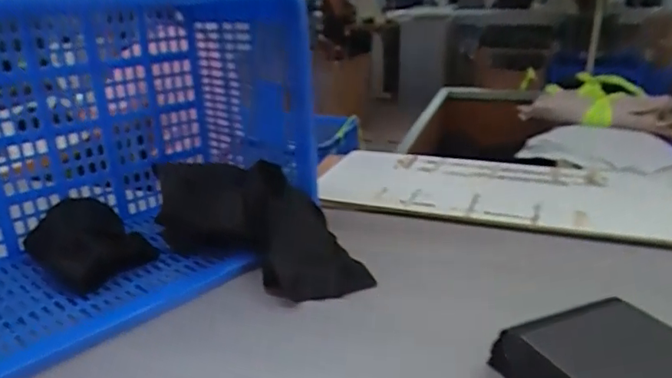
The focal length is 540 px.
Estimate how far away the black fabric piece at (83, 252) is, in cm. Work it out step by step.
Edge pixels: (56, 203), (131, 269)
Actual size ≈ 15.4 cm
Size in pixels = √((131 - 56)² + (269 - 203)²) = 100 px
Distance from the camera = focal length × actual size / size in pixels = 540 × 15.4 / 100 = 83.2 cm
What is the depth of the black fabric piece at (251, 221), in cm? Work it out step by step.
Edge pixels: (159, 184), (375, 280)
Actual size ≈ 36.6 cm
Size in pixels = √((375 - 159)² + (280 - 184)²) = 236 px
Distance from the camera = focal length × actual size / size in pixels = 540 × 36.6 / 236 = 83.7 cm
